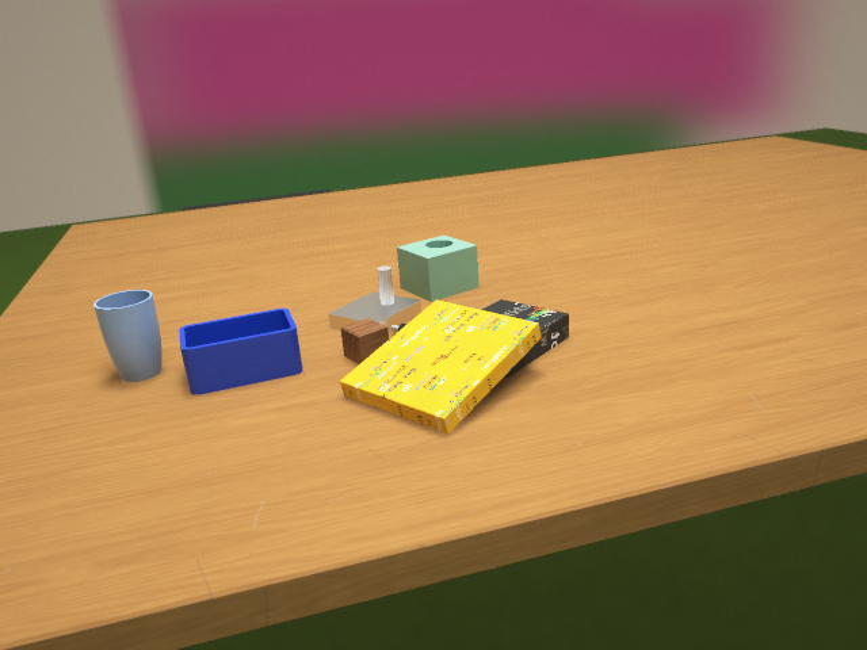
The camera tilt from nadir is 68°.
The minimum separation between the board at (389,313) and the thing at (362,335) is 19 mm.
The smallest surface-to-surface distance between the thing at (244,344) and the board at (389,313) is 54 mm.
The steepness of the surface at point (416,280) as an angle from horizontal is 90°.
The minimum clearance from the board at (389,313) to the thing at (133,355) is 150 mm.
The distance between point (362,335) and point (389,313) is 83 mm.
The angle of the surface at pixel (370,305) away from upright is 90°.
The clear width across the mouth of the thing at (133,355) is 42 mm.
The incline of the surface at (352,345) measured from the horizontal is 90°.
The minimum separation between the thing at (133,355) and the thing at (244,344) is 20 mm.
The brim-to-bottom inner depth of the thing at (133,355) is 64 mm.
